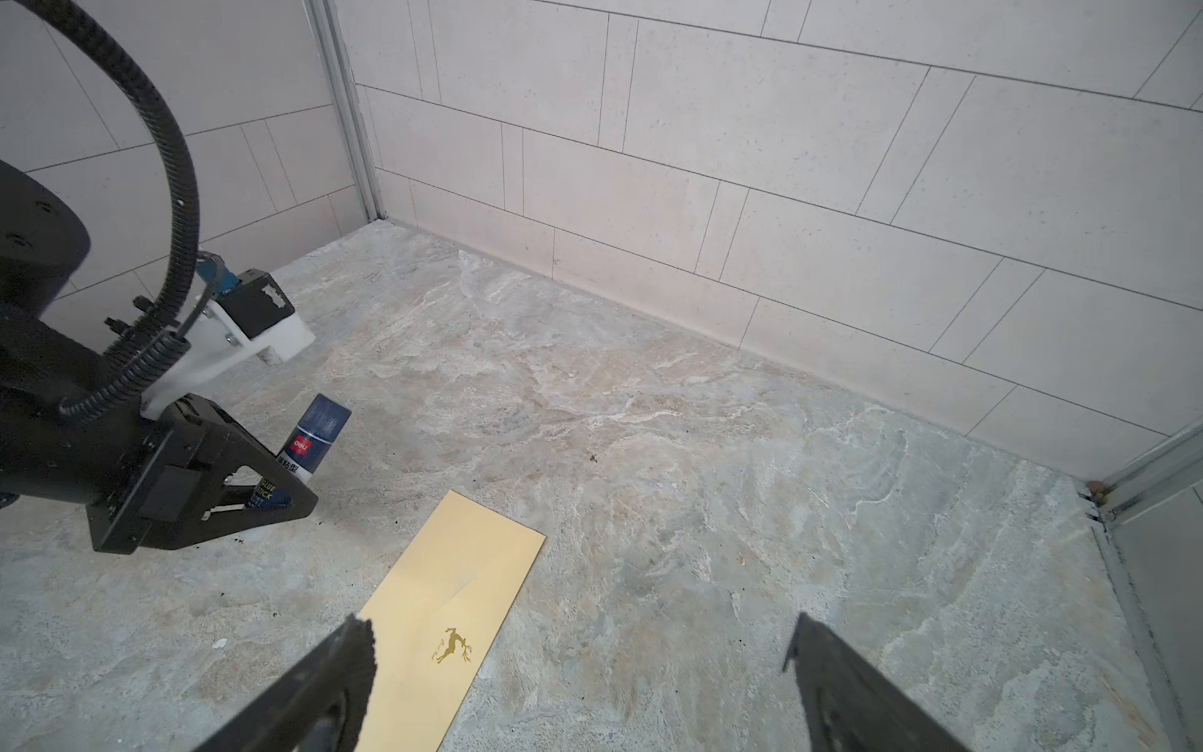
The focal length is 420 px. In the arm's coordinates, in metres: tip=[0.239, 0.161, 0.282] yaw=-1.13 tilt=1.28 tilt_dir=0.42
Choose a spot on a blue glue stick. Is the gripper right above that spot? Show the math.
Blue glue stick: pixel (312, 439)
Spot straight below the gripper: below the image
Error right in the image ≈ -0.173 m
Error up in the image ≈ 0.165 m
Image right, in the arm's axes = (cos(yaw), sin(yaw)) = (cos(-1.13), sin(-1.13)) = (0.427, -0.904)
Image up, in the arm's axes = (-sin(yaw), cos(yaw)) = (0.904, 0.427)
Move = error right × image right + error up × image up = -0.173 × (0.427, -0.904) + 0.165 × (0.904, 0.427) = (0.075, 0.227) m
New position = tip + move = (0.239, 0.161) + (0.075, 0.227) = (0.314, 0.388) m
Length of the move = √(0.075² + 0.227²) = 0.239 m
Lined up (within 0.02 m)? 0.239 ≥ 0.02, so no
